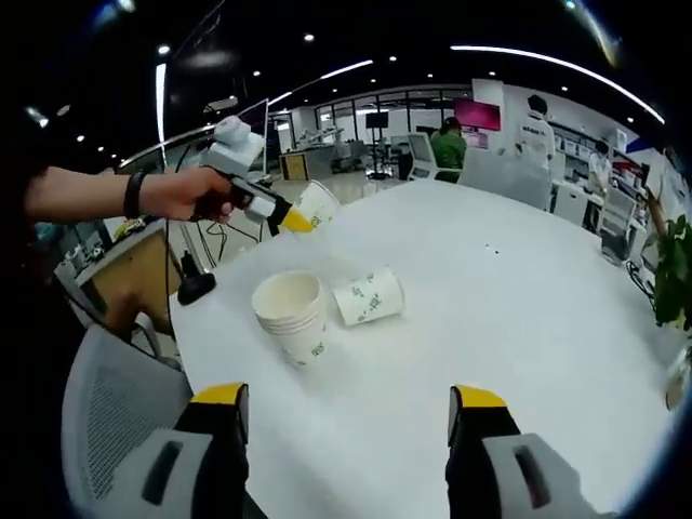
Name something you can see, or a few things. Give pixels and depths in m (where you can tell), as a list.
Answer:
- grey mesh chair [109, 411]
- bench [519, 314]: 0.287 m

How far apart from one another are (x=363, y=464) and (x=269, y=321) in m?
0.17

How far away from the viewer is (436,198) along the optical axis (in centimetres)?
75.8

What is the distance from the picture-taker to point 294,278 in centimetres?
24.7

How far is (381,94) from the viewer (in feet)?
13.45

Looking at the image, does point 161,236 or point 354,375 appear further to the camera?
point 161,236

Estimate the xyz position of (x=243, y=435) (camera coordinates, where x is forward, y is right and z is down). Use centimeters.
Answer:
(7.1, -4.3, 6.6)

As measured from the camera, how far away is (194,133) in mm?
3929

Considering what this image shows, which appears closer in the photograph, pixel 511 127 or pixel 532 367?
pixel 532 367

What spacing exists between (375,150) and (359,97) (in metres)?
1.65

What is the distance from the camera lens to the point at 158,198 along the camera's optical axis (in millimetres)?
188

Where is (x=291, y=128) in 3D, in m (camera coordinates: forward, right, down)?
(4.983, -1.490, -3.967)

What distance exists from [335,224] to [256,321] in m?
0.37

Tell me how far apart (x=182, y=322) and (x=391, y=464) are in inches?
16.39

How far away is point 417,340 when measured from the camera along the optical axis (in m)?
0.28

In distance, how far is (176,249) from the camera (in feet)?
6.98

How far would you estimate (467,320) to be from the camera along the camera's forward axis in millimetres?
297

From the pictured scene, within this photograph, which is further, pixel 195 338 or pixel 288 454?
pixel 195 338
